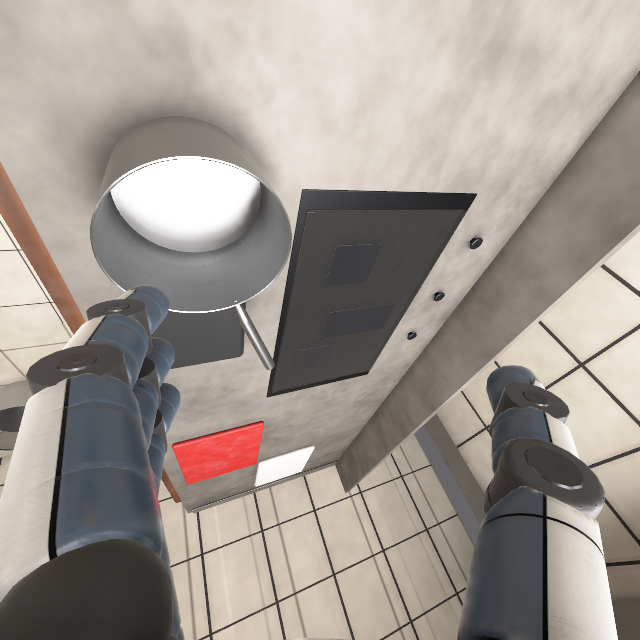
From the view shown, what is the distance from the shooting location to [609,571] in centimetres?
173.9

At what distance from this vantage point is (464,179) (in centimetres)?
65.8

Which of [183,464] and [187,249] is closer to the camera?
[187,249]

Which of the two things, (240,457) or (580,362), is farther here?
(580,362)

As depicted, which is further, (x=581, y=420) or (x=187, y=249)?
(x=581, y=420)

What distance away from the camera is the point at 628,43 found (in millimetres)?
549

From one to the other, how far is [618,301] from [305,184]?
1807 millimetres

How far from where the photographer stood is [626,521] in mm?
1635

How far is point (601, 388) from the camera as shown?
165.8cm

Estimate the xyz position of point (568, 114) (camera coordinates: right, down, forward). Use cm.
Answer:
(49.4, -40.8, 62.2)

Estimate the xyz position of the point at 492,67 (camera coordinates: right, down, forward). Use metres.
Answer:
(0.275, -0.402, 0.499)

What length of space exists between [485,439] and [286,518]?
1687 millimetres

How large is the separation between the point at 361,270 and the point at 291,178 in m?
0.298

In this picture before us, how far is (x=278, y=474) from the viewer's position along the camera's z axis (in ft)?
6.331

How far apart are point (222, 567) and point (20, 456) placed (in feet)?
9.462

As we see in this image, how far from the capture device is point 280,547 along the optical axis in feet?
7.837

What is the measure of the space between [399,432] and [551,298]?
96.0 cm

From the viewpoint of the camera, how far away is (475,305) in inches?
40.05

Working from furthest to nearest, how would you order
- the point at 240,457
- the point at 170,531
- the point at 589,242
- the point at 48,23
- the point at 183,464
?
the point at 170,531
the point at 240,457
the point at 183,464
the point at 589,242
the point at 48,23

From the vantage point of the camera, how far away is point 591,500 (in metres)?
0.071

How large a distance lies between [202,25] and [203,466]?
57.67 inches

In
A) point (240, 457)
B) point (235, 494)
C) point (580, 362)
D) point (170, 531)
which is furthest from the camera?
point (170, 531)

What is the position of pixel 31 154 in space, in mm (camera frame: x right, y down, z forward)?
(-354, -203, 384)
